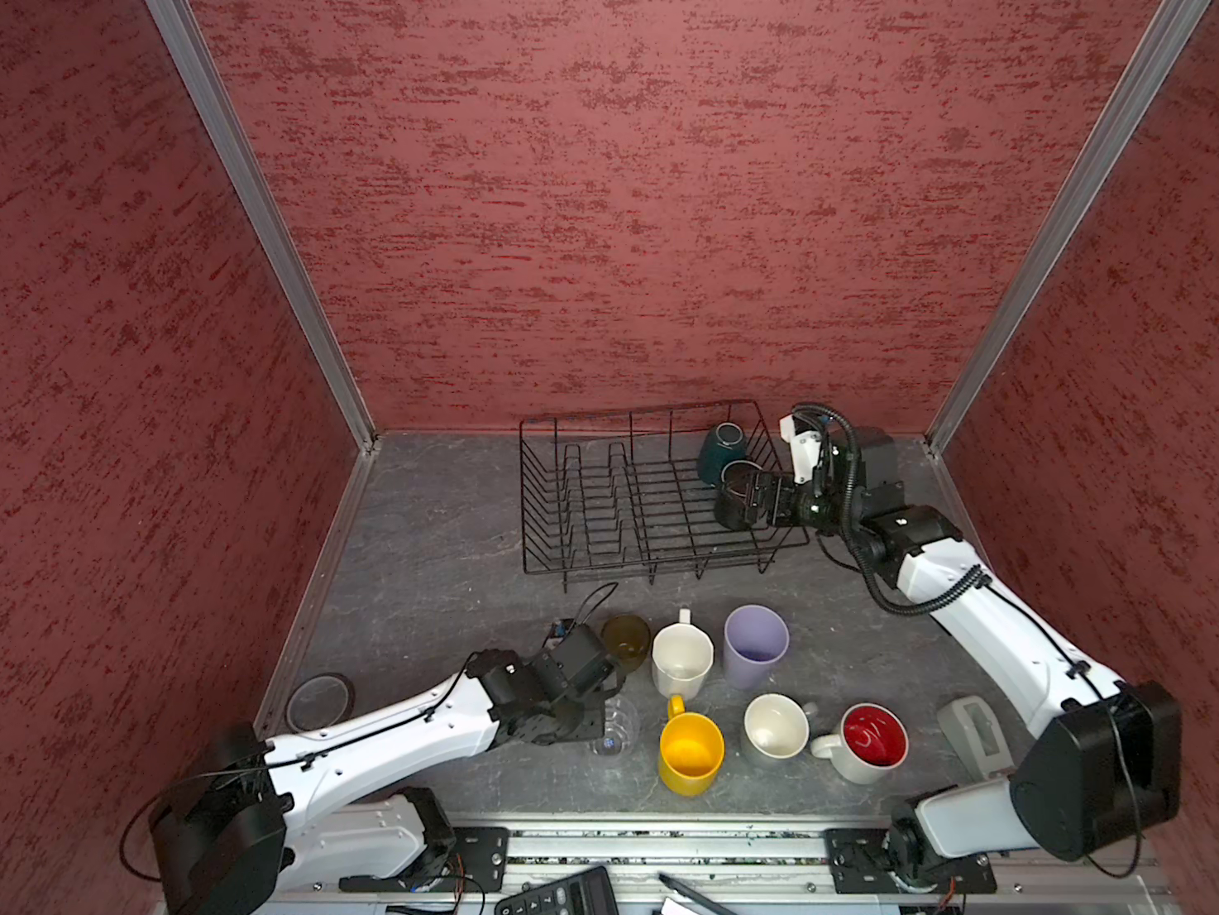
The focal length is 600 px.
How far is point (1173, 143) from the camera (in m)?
0.750
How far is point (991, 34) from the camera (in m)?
0.744
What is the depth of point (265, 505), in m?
0.917
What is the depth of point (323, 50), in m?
0.755
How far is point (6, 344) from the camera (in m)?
0.541
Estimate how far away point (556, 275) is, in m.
0.992
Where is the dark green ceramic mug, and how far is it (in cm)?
(727, 443), 105.0 cm
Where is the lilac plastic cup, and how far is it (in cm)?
(755, 636), 85.1 cm
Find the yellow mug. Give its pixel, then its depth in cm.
(691, 746), 83.3 cm
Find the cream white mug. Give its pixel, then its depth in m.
(775, 727), 0.843 m
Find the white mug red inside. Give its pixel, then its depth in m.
(871, 741), 0.836 m
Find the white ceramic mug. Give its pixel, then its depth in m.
(681, 652), 0.877 m
